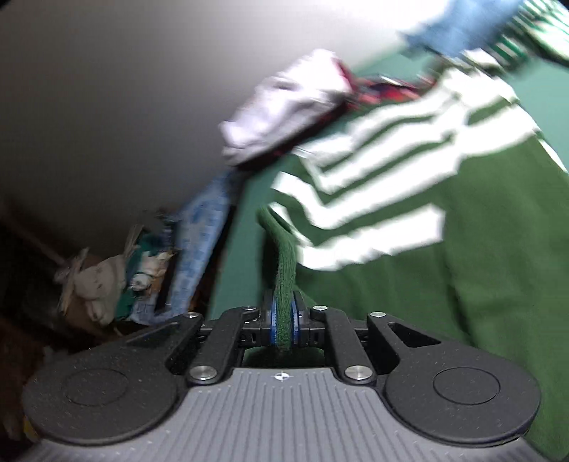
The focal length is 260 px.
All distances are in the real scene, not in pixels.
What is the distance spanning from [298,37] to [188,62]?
0.266m

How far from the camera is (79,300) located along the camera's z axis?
0.912m

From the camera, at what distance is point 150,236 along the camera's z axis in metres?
0.829

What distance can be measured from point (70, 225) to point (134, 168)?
0.867 meters

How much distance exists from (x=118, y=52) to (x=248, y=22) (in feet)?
1.164

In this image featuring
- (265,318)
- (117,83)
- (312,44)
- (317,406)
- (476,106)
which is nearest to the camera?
(317,406)

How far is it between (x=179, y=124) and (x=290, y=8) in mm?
433

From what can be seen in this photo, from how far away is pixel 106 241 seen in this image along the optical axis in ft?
4.191

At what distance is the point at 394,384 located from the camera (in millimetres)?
50

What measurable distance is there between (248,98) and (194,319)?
2.013ft

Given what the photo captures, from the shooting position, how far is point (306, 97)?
1.254 ft

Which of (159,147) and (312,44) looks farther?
(159,147)

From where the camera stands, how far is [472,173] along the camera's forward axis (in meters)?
0.173

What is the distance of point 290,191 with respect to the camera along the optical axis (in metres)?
0.367

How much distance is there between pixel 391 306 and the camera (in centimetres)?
19.1

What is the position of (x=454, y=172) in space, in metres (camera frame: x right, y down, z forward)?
(0.147, -0.049, 0.188)

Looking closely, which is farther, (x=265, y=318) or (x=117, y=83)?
(x=117, y=83)

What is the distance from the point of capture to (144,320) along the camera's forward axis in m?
0.606

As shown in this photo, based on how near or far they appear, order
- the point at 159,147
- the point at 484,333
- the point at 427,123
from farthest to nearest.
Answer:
the point at 159,147 → the point at 427,123 → the point at 484,333

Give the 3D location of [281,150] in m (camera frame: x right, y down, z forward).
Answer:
(-0.003, -0.139, 0.447)

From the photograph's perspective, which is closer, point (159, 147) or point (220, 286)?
point (220, 286)

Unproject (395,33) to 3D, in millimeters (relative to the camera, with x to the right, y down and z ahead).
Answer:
(234, -409, 398)

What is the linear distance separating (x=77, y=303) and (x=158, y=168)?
75.5cm
